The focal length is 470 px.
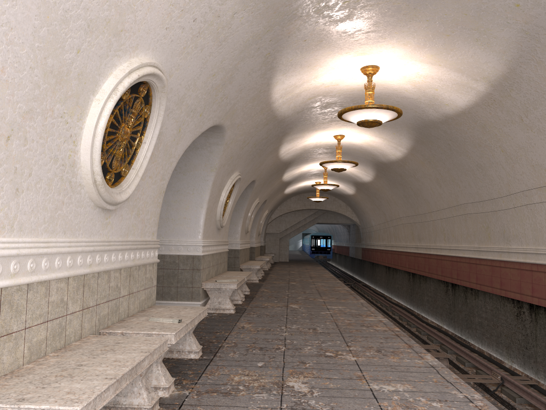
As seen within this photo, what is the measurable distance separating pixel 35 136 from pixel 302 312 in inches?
251

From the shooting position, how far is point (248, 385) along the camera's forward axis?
13.4 feet

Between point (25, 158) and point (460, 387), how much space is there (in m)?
3.87

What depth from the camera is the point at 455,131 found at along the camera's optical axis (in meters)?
8.89

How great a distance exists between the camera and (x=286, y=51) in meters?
6.00

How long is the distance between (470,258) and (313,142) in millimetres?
4901

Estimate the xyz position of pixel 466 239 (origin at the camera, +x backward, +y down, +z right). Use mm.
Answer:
(-10945, 808, 4474)

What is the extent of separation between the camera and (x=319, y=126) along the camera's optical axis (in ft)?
36.2

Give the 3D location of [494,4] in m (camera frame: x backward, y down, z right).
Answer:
(-5.15, -2.18, 2.41)

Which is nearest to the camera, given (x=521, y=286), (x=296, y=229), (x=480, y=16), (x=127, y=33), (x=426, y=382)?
(x=127, y=33)

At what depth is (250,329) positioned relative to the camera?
6666 millimetres

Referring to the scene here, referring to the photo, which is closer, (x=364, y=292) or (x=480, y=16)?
(x=480, y=16)

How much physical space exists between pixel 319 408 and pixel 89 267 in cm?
203

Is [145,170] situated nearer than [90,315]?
No

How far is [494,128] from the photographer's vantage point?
7.72m

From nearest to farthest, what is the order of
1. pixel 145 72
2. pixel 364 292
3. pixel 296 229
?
pixel 145 72 → pixel 364 292 → pixel 296 229

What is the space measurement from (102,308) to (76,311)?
1.55ft

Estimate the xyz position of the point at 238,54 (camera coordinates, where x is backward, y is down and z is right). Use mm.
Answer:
(-5165, -1645, -381)

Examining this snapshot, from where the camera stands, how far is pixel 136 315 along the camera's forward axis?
4546 mm

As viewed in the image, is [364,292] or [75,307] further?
[364,292]

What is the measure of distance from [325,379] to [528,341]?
5.64 metres

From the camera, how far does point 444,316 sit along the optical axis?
12.7 metres

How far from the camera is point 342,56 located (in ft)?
22.6
